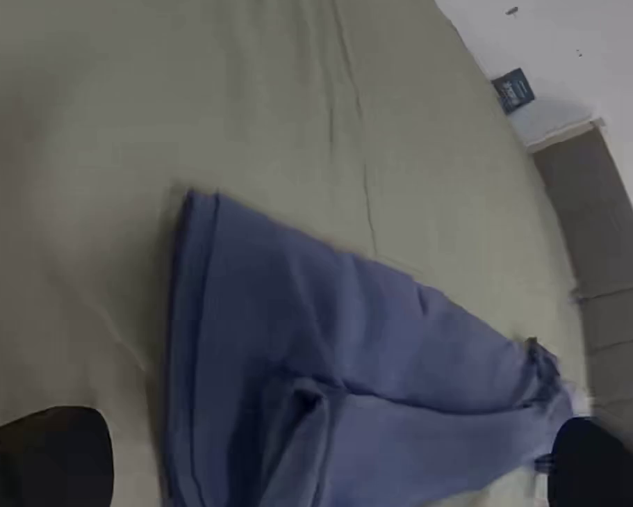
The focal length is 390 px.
Query: At what distance from the camera does the spot at (56, 5) appear?
Result: Close to 13.6 centimeters.
Query: For this image, determine the depth of the spot at (39, 387).
Result: About 10.6 centimeters from the camera.
Query: Compute the depth of the spot at (46, 161) in camera coordinates.
Result: 12.6 centimeters, roughly.
